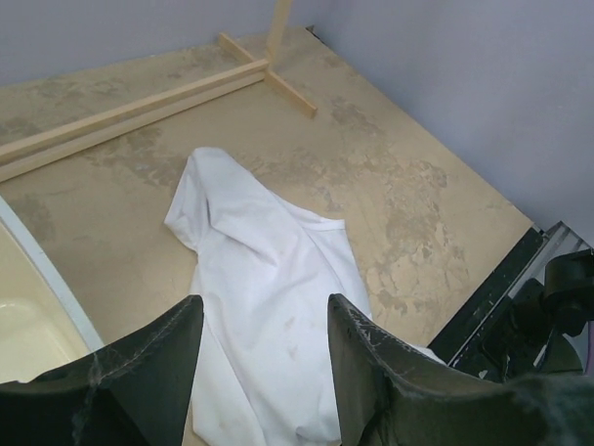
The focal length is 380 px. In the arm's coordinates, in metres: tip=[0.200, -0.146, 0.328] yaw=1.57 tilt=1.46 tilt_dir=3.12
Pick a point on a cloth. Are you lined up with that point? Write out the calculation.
Cloth: pixel (274, 259)
Spot straight below the gripper: (201, 433)
Gap right in the image ≈ 0.069 m
Gap up in the image ≈ 0.213 m
Image right, in the arm's axes = (cos(yaw), sin(yaw)) = (cos(1.57), sin(1.57)) = (0.001, 1.000)
Image up, in the arm's axes = (-sin(yaw), cos(yaw)) = (-1.000, 0.001)
Move = gap right × image right + gap up × image up = 0.069 × (0.001, 1.000) + 0.213 × (-1.000, 0.001) = (-0.213, 0.069) m
New position = tip + move = (0.200, -0.146) + (-0.213, 0.069) = (-0.013, -0.077) m
Length of the move = √((-0.213)² + 0.069²) = 0.224 m
Lined up (within 0.02 m)? 0.224 ≥ 0.02, so no
